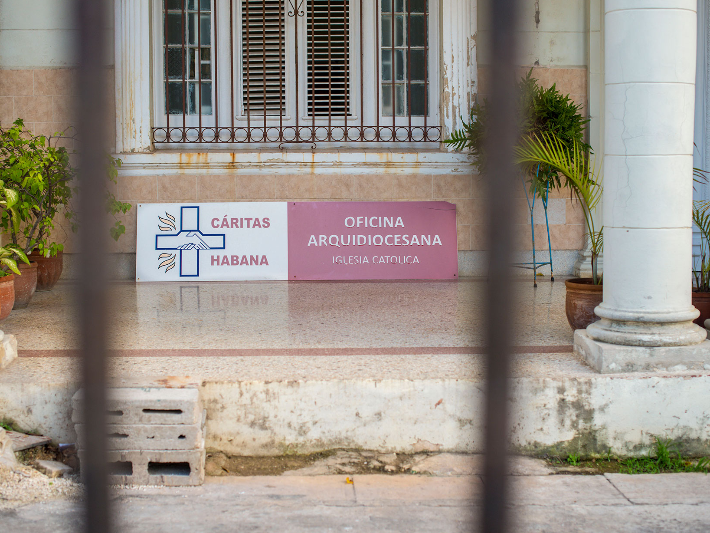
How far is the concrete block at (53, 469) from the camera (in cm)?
322.9
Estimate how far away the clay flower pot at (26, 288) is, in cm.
548.8
